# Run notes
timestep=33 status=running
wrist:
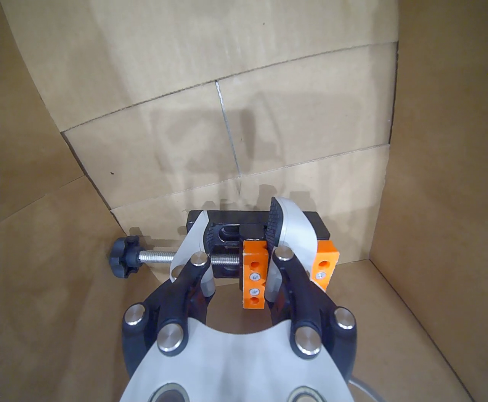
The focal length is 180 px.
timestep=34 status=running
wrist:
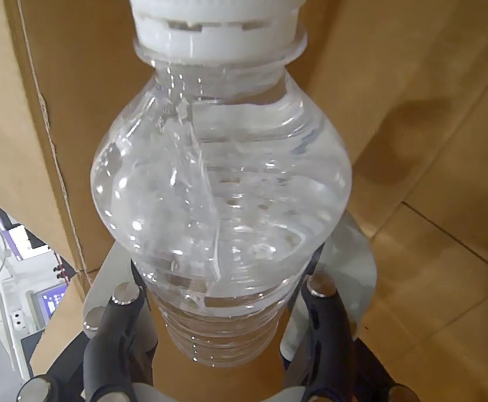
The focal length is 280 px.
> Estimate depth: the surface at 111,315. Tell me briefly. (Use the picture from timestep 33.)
That's 131 mm.
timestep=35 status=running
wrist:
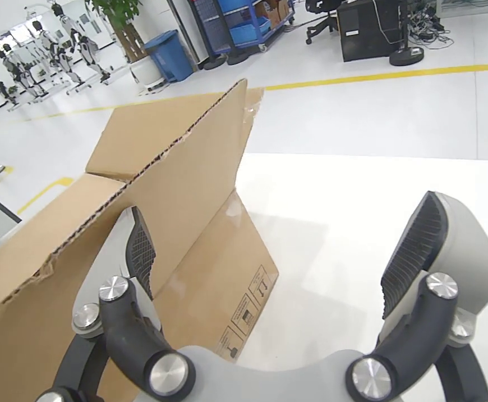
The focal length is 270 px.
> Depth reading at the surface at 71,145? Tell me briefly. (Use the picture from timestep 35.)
Approximately 2959 mm.
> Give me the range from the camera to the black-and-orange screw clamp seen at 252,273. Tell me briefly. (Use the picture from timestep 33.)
Around 108 mm.
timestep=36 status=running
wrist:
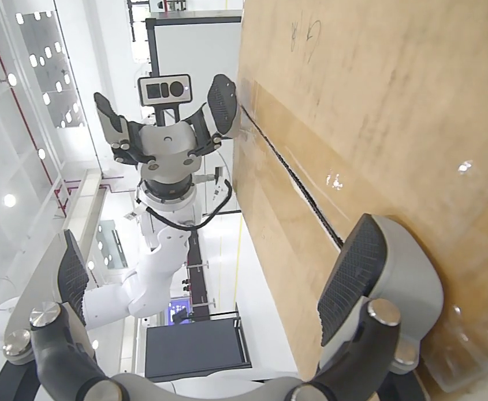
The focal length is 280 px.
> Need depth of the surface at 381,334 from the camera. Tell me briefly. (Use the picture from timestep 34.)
Maybe 200 mm.
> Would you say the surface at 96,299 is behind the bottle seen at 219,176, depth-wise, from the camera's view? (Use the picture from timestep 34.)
yep
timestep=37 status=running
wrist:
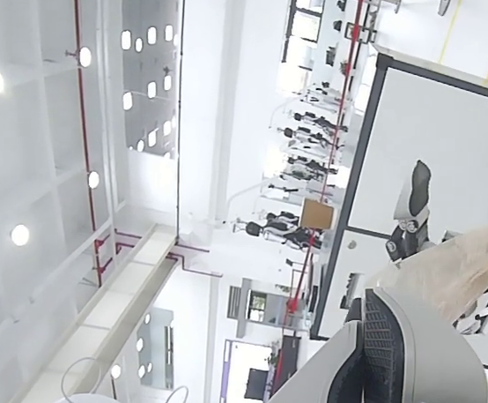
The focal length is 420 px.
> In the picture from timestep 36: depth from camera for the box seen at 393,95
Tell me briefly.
It's about 102 mm away.
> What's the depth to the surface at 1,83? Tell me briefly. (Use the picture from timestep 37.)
It's roughly 4948 mm from the lens.
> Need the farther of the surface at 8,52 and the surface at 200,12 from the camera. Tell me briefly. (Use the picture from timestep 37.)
The more distant is the surface at 200,12.
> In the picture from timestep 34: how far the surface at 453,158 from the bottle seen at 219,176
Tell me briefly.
~131 mm
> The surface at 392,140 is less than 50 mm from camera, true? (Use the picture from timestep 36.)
nope
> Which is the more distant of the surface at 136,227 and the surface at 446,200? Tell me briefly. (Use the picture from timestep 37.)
The surface at 136,227 is the more distant one.
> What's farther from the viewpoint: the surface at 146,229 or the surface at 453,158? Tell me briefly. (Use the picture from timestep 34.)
I'd go with the surface at 453,158.
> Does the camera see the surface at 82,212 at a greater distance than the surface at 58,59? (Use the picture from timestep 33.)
yep
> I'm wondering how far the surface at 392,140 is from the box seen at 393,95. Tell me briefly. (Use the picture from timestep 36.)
Straight line: 16 mm.
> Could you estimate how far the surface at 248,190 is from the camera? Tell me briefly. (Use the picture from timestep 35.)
Roughly 510 mm.
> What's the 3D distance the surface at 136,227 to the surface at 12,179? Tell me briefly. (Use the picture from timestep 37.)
That's roughly 2285 mm.
